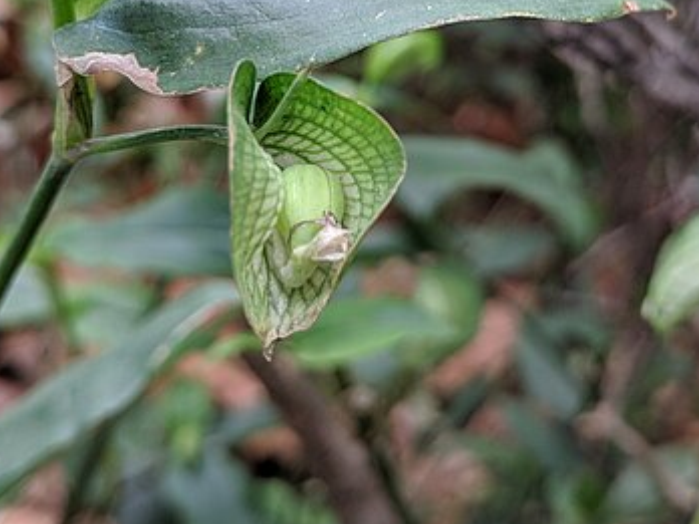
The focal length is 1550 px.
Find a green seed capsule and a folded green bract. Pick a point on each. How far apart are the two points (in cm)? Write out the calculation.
Green seed capsule: at (310, 223), depth ≈ 11.6 cm
Folded green bract: at (264, 195), depth ≈ 11.3 cm
Difference across the image ≈ 0.4 cm
Depth difference = 11.6 - 11.3 = 0.3 cm
Straight-line distance = √(difference across the image² + depth difference²) = √(0.4² + 0.3²) = 0.5 cm
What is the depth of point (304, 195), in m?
0.117
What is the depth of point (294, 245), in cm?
11.6
